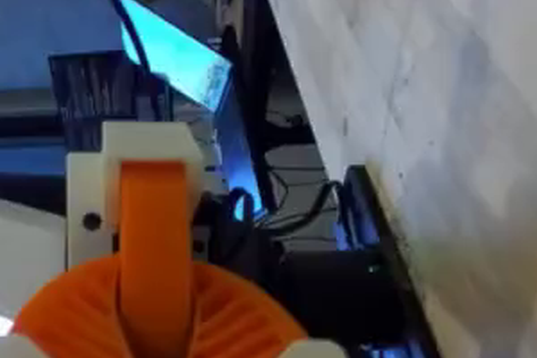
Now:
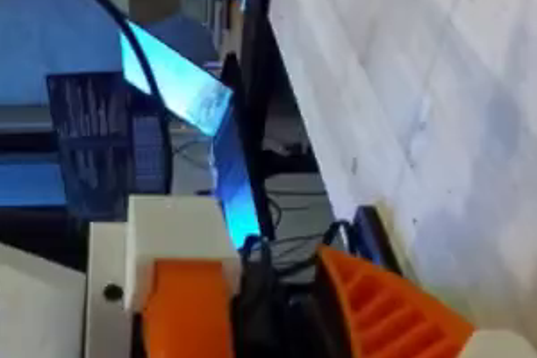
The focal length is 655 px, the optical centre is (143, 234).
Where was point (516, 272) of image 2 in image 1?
[490, 212]
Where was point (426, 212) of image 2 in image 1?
[410, 164]
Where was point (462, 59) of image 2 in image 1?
[440, 10]
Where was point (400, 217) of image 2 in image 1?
[387, 173]
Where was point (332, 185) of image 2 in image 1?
[325, 149]
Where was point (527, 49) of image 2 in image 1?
out of view
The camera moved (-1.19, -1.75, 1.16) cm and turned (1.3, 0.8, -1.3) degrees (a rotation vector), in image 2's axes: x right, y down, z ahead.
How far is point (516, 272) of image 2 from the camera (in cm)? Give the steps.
Match in image 1: (490, 212)
Lens distortion: small
With the camera's turn undone = (490, 212) rotated by (-1.3, -0.8, 1.3) degrees = (478, 235)
Parallax in x = 478 - 516 = -38 px
Pixels from centre = 478 - 143 = 335 px
Depth = (focal length · move right - pixels from centre · move ahead) / parallax = (655 · (-1.19) - 335 · 1.16) / (-38) = (-779.45 - 388.6) / (-38) = -1168.05 / (-38) = 30.7 cm
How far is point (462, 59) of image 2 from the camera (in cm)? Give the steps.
Match in image 1: (440, 10)
Lens distortion: small
With the camera's turn undone = (440, 10) rotated by (-1.3, -0.8, 1.3) degrees = (432, 34)
Parallax in x = 432 - 462 = -30 px
Pixels from centre = 432 - 143 = 289 px
Depth = (focal length · move right - pixels from centre · move ahead) / parallax = (655 · (-1.19) - 289 · 1.16) / (-30) = (-779.45 - 335.24) / (-30) = -1114.69 / (-30) = 37.2 cm
